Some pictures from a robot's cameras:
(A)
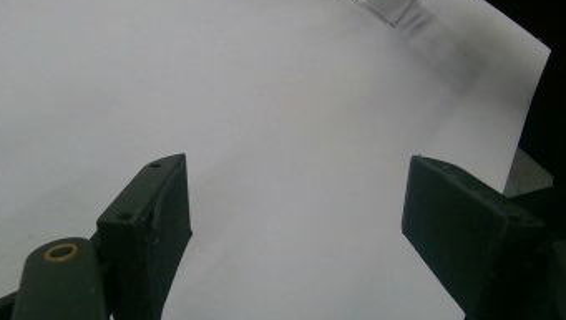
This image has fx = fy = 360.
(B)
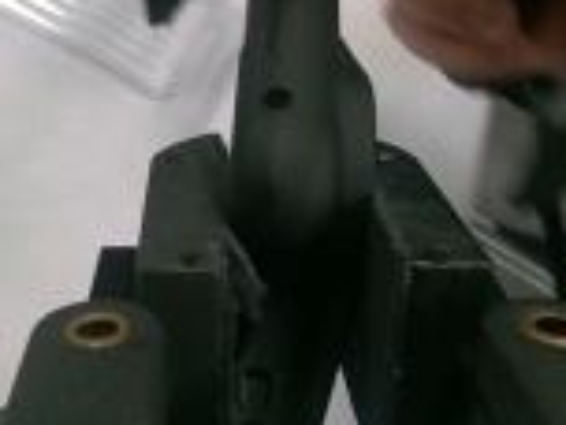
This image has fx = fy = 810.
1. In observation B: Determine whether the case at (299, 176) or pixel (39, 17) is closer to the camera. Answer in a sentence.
Comparing the case at (299, 176) and pixel (39, 17), the smaller distance from the camera belongs to the case at (299, 176).
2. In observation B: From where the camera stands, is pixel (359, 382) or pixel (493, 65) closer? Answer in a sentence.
For pixel (359, 382) versus pixel (493, 65), closer to the camera is pixel (359, 382).
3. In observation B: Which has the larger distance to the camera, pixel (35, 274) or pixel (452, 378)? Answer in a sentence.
In terms of distance to the camera, between pixel (35, 274) and pixel (452, 378) the larger belongs to pixel (35, 274).
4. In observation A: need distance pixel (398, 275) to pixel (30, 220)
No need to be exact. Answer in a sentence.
The distance of pixel (398, 275) from pixel (30, 220) is about 7 inches.
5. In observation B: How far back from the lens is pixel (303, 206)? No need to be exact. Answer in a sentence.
Along the camera's viewing axis, pixel (303, 206) is 3 inches out.
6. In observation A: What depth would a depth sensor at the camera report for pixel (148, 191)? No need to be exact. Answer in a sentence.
Measured from the camera, pixel (148, 191) is 3 inches away.
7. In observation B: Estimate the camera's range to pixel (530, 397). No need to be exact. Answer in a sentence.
Pixel (530, 397) has a depth from the camera of 3 inches.
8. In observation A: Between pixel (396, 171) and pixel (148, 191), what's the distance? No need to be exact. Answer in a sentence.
The 3D distance between pixel (396, 171) and pixel (148, 191) comes to 8 inches.
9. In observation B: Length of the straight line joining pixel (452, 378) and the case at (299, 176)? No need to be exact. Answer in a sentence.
The Euclidean distance from pixel (452, 378) to the case at (299, 176) measures 1 inch.
